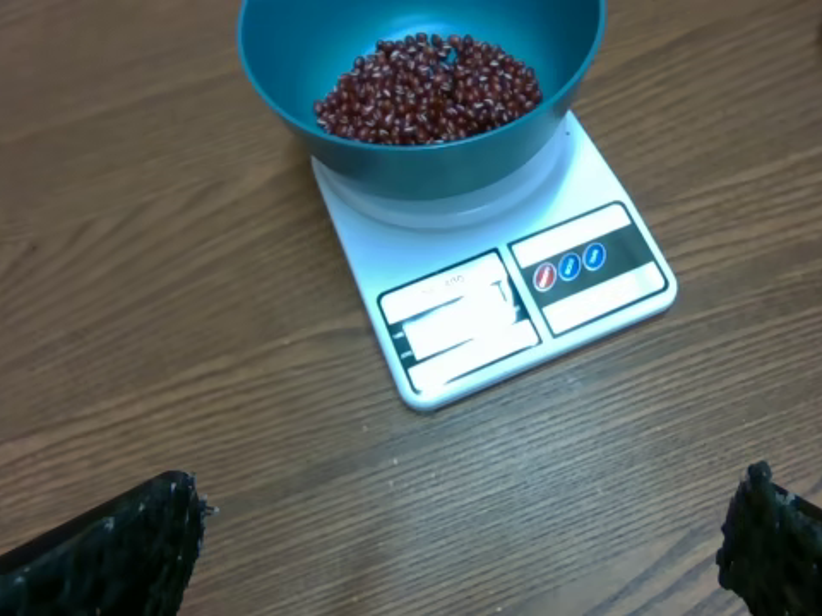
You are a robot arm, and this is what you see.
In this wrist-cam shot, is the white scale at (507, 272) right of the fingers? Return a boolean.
true
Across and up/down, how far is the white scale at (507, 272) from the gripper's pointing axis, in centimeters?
right 1.8 cm; down 3.7 cm
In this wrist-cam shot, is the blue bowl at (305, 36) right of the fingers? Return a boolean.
false
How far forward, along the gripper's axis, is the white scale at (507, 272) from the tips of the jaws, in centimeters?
about 19.5 cm
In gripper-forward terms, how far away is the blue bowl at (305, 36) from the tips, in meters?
about 0.252 m
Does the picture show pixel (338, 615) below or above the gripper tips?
below
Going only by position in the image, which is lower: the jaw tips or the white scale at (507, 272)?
the jaw tips
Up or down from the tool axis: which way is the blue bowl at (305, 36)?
up
